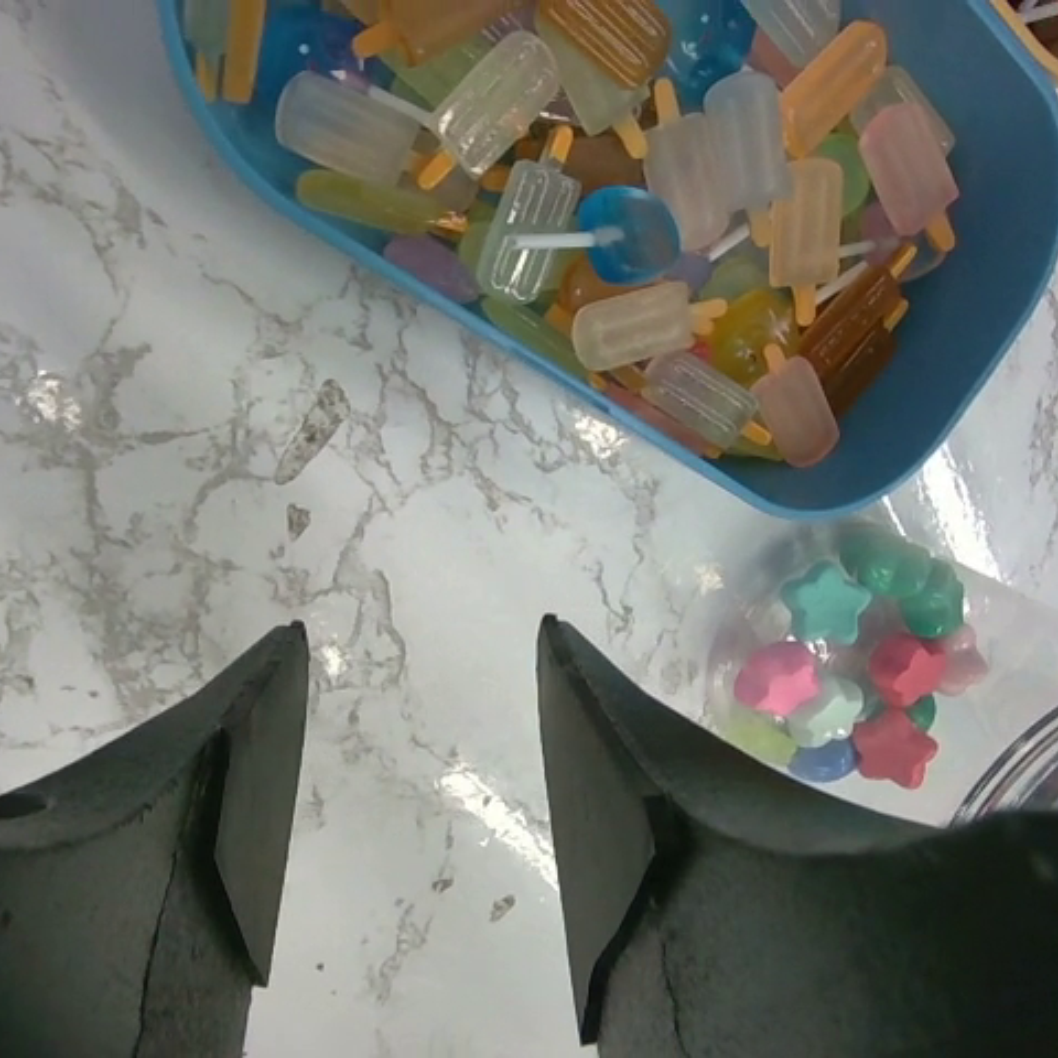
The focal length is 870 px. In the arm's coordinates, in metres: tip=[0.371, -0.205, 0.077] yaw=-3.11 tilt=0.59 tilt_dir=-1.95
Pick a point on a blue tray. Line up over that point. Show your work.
Blue tray: at (1012, 159)
Where the gripper would land: (351, 521)
Error right in the picture: about 0.146 m
Error up in the picture: about 0.081 m
Picture right, in the arm's axes = (cos(yaw), sin(yaw)) = (cos(-3.11), sin(-3.11)) = (-1.000, -0.032)
Picture up, in the arm's axes = (-sin(yaw), cos(yaw)) = (0.032, -1.000)
Move = error right * picture right + error up * picture up = 0.146 * (-1.000, -0.032) + 0.081 * (0.032, -1.000) = (-0.143, -0.086) m
New position = tip + move = (0.371, -0.205) + (-0.143, -0.086) = (0.228, -0.291) m
Length of the move = sqrt((-0.143)^2 + (-0.086)^2) = 0.167 m
Lined up before the move (within 0.02 m)? 0.167 >= 0.02, so no
